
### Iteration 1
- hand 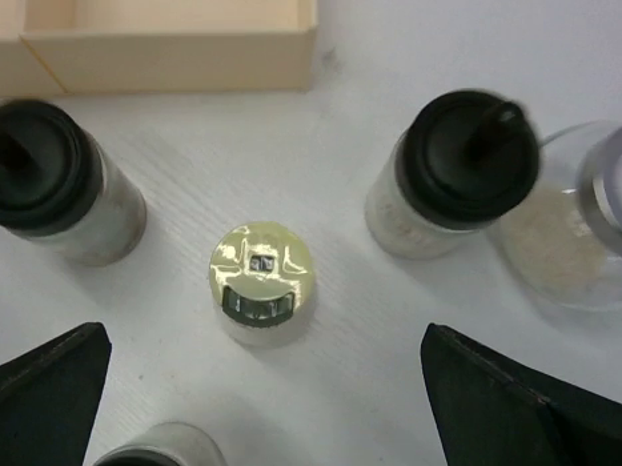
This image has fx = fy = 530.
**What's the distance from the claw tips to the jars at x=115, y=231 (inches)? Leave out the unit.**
6.9

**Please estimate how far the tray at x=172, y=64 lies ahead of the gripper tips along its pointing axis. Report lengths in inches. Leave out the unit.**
8.7

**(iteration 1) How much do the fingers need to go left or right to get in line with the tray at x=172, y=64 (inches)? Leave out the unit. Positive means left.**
2.2


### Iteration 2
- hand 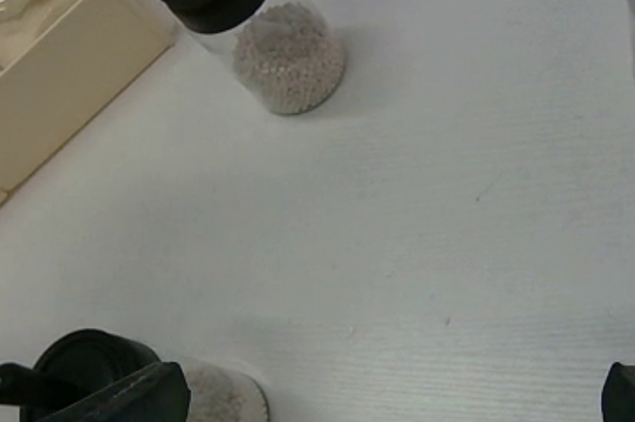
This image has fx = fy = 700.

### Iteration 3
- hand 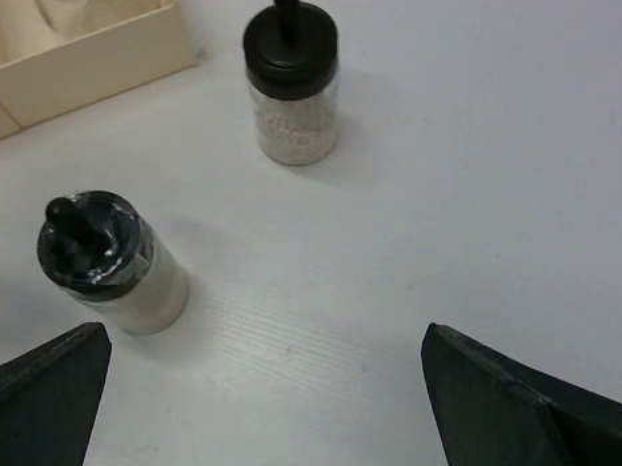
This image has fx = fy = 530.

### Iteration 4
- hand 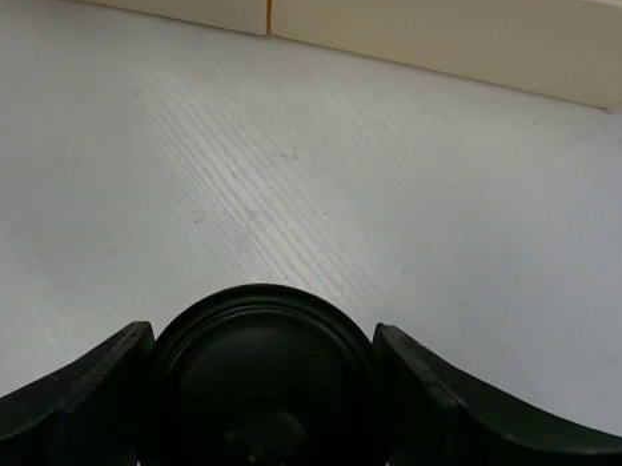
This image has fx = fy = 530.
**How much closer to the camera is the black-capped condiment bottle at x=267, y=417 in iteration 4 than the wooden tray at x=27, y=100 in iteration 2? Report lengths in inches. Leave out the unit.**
13.8

